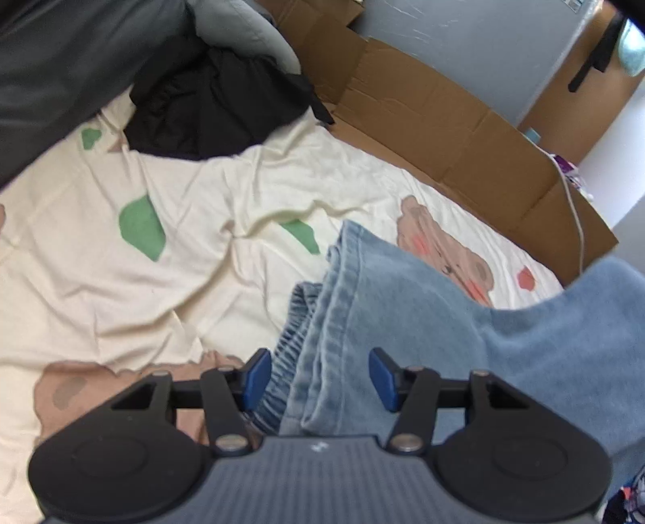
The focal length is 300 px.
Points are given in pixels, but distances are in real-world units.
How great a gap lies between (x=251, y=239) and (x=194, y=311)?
10.3cm

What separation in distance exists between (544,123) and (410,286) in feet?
2.74

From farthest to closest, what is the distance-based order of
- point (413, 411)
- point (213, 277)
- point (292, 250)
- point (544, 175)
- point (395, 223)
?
1. point (544, 175)
2. point (395, 223)
3. point (292, 250)
4. point (213, 277)
5. point (413, 411)

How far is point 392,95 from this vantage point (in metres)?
0.55

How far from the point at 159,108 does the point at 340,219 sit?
295mm

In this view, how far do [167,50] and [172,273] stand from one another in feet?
1.18

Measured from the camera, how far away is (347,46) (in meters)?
0.50

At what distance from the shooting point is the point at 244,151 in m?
0.36

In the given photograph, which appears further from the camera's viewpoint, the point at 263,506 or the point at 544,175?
the point at 544,175

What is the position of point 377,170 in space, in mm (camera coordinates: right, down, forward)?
(99, -199, 491)

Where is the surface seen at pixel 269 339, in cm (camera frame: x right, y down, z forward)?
(-4.4, 4.9, 26.1)

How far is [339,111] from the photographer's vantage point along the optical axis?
0.62 m

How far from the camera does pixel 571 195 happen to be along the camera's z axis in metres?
0.46

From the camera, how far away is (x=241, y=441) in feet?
0.20

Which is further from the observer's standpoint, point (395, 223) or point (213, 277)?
point (395, 223)

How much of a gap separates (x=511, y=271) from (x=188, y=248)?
1.832 ft

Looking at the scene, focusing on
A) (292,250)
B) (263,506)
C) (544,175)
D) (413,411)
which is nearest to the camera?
(263,506)

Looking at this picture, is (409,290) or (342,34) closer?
(409,290)

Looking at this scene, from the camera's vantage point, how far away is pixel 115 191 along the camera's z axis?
0.26m

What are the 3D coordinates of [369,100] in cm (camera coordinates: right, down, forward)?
(11.0, -41.2, 57.9)

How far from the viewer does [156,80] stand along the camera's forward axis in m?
0.30

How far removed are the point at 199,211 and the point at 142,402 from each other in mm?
238

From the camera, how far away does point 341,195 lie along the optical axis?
41.1cm
